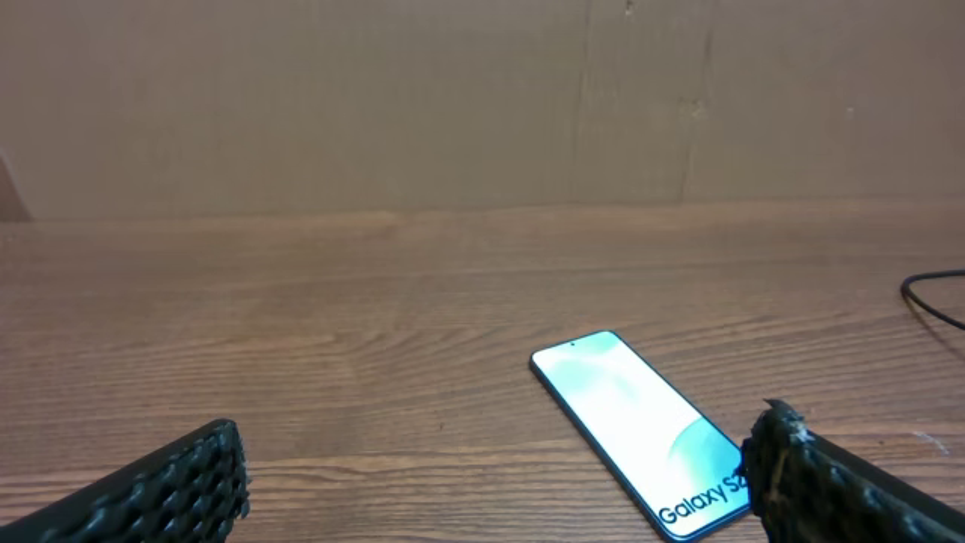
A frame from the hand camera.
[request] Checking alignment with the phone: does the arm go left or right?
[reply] Right
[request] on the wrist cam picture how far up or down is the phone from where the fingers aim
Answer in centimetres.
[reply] 14.9 cm down
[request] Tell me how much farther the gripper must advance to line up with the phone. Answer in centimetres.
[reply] 13.7 cm
